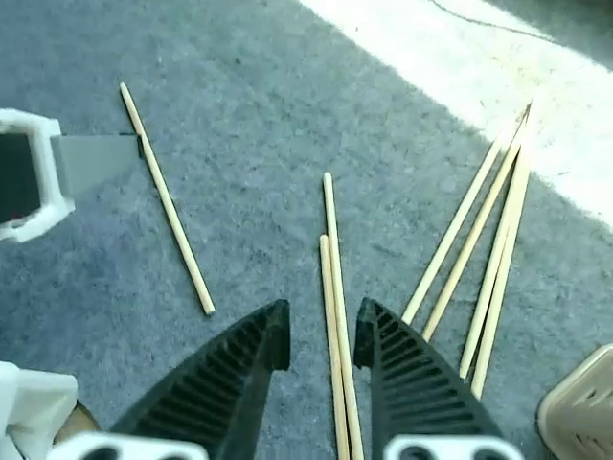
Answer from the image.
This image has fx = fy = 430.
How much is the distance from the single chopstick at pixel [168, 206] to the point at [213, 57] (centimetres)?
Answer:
13.0 centimetres.
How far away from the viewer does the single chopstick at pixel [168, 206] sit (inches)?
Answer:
11.0 inches.
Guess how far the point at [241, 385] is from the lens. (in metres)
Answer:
0.093 metres.
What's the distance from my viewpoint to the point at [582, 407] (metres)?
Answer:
0.188 metres.
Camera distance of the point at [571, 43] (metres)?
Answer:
0.311 metres.
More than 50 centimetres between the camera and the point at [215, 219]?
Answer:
No.
